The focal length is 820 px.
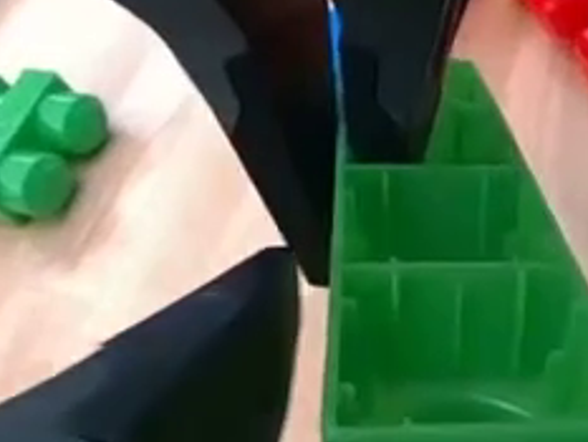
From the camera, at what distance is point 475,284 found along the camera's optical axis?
4.42 inches

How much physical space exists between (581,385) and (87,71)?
0.36m

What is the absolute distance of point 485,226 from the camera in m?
0.14

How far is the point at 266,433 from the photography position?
0.318 ft

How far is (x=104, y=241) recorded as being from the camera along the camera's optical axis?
0.35 metres

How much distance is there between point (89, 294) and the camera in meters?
0.34

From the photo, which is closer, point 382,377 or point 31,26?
point 382,377

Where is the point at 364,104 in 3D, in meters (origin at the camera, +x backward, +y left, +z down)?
(-0.136, -0.012, -0.019)

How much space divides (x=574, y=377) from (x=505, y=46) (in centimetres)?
21.8

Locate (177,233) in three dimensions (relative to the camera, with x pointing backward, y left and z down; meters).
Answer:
(-0.332, 0.044, 0.004)

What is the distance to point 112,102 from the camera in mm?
401

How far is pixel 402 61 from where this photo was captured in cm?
12.9

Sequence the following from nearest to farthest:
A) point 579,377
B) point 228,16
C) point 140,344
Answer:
point 140,344
point 579,377
point 228,16

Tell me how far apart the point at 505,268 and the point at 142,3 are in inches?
2.74

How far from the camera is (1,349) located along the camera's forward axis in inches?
13.58

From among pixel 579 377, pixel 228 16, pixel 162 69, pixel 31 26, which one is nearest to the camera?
pixel 579 377

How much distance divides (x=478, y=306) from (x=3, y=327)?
27.7 cm

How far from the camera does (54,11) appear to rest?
47.5 centimetres

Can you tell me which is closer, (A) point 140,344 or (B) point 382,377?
(A) point 140,344

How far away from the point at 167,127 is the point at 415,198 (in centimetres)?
24.8

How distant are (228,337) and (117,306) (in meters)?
0.25

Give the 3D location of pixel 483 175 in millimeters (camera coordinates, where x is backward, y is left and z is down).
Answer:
(-137, -33, -8)
